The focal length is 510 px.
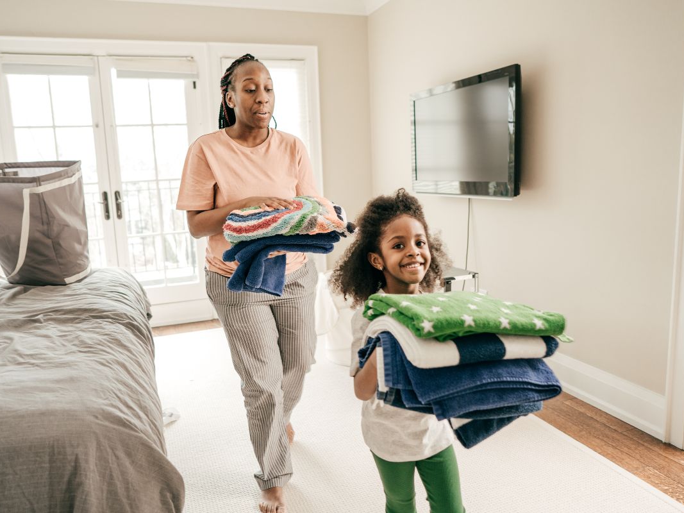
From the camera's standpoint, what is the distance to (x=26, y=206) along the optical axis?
176cm

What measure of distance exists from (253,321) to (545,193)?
1.72 meters

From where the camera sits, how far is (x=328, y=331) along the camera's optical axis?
293cm

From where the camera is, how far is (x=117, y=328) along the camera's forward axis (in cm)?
149

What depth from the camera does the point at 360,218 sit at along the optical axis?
1.32m

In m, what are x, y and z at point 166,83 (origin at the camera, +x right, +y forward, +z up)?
(-1.31, 3.78, 1.29)

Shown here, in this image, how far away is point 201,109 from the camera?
3869mm

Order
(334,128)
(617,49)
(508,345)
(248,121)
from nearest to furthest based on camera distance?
(508,345) < (248,121) < (617,49) < (334,128)

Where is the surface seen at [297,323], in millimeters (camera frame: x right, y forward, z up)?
(-149, 1723, -225)

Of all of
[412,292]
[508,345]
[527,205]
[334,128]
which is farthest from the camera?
[334,128]

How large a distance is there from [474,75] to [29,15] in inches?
116

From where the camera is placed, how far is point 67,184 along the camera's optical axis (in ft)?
6.22

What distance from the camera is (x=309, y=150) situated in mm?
4209

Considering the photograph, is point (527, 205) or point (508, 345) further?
point (527, 205)

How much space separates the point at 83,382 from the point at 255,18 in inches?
139

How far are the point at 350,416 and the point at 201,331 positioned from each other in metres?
1.78

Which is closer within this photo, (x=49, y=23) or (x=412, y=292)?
(x=412, y=292)

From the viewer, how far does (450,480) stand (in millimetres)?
1153

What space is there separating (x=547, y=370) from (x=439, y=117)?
8.58 feet

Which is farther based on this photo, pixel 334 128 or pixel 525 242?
pixel 334 128

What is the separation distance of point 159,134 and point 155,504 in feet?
10.8

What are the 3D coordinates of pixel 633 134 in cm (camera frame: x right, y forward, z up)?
(119, 212, 50)

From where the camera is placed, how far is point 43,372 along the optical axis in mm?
1113
